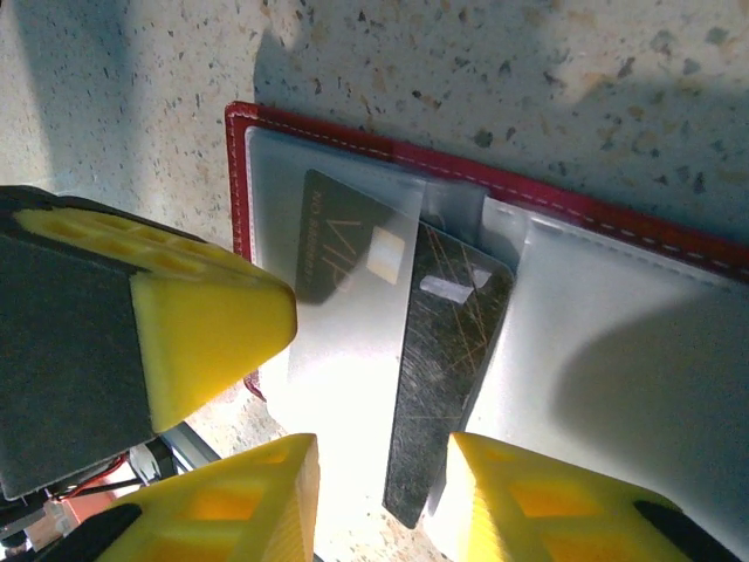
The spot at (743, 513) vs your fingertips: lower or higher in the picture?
lower
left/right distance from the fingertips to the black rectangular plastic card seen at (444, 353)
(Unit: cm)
right 1.3
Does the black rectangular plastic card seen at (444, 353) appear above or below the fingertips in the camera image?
above
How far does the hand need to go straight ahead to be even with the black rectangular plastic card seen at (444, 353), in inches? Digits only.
0.5
